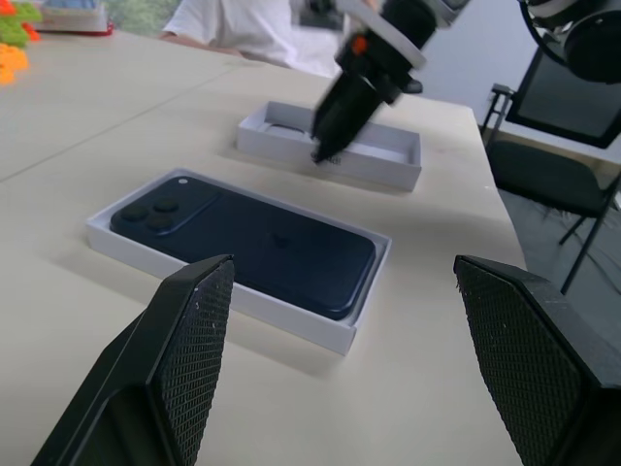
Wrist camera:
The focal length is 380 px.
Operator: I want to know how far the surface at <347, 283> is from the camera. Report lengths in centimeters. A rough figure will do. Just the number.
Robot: 21
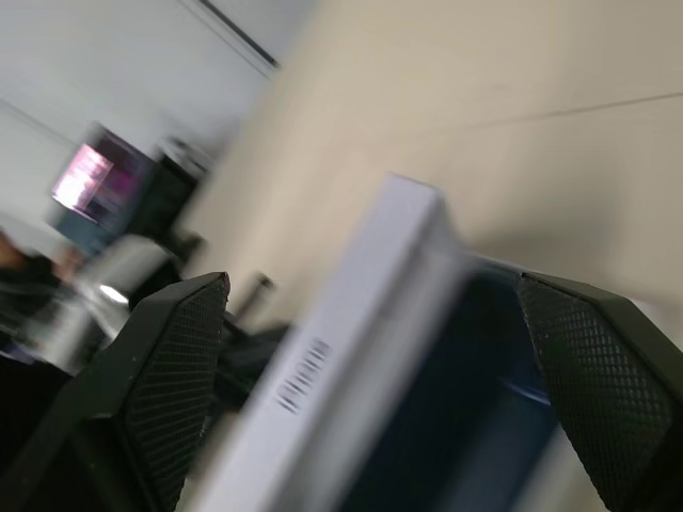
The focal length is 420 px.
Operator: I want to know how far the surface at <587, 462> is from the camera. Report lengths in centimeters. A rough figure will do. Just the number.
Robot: 7
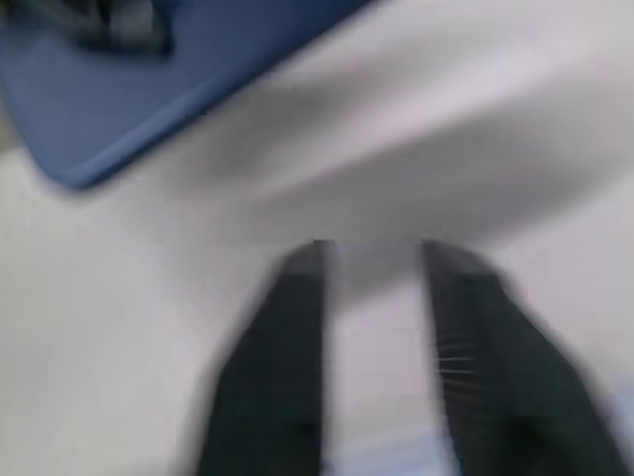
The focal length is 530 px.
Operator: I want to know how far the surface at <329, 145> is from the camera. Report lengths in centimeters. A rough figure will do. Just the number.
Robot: 25
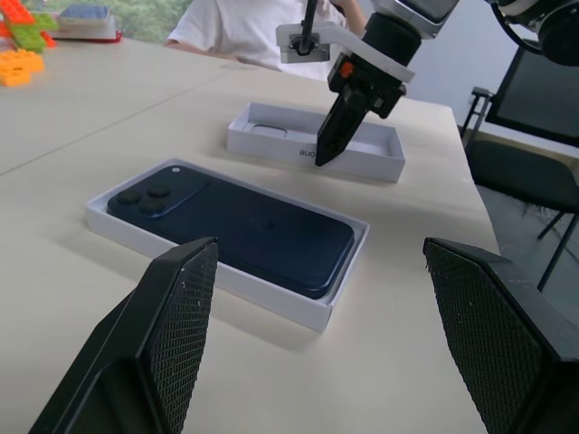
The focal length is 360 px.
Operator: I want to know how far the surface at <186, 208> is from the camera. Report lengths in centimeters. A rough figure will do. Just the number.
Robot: 24
